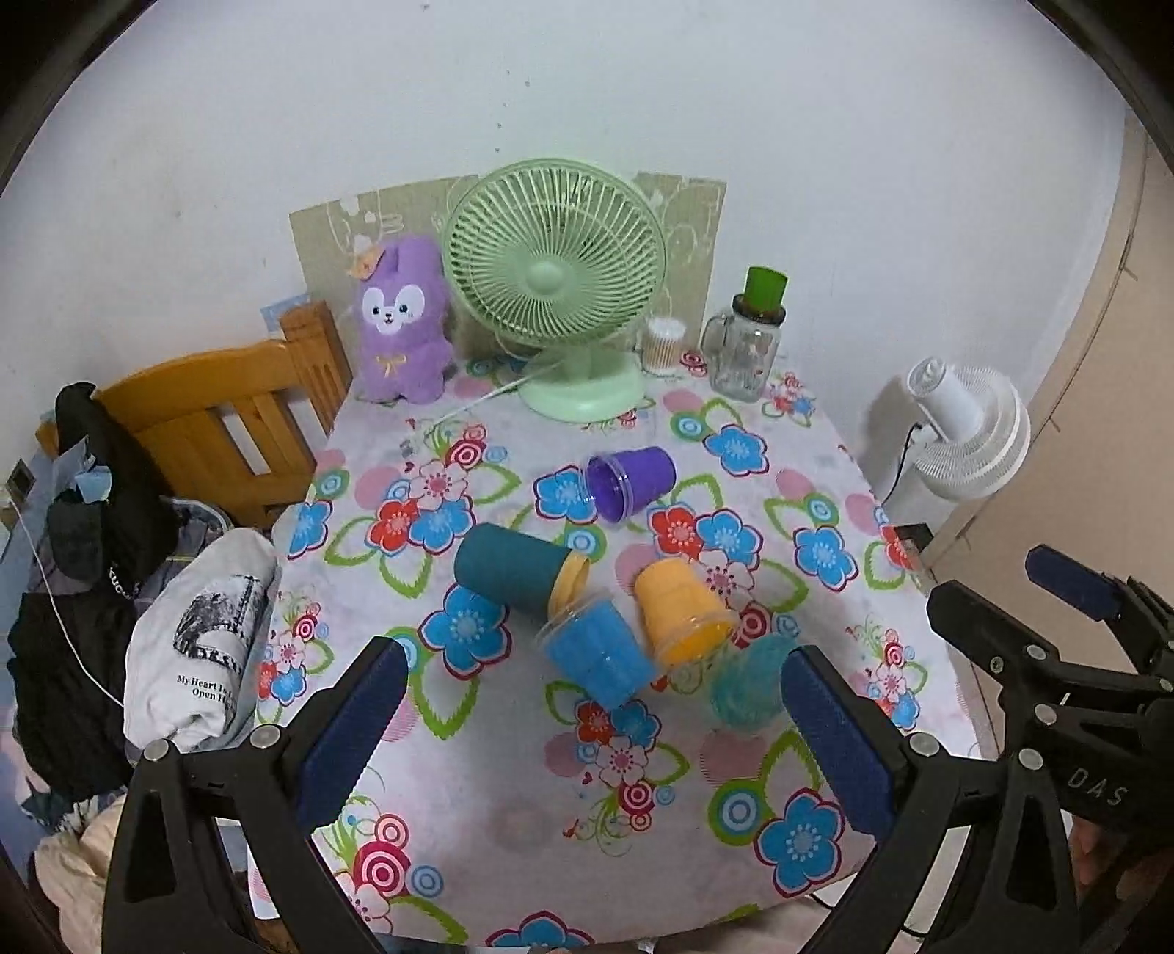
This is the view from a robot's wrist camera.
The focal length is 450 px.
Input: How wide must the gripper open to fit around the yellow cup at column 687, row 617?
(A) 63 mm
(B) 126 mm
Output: A
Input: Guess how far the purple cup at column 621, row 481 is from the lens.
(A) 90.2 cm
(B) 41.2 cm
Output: B
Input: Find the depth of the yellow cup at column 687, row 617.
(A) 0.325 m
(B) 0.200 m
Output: A
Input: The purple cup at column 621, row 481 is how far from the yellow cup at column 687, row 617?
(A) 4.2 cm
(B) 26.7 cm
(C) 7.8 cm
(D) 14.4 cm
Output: D
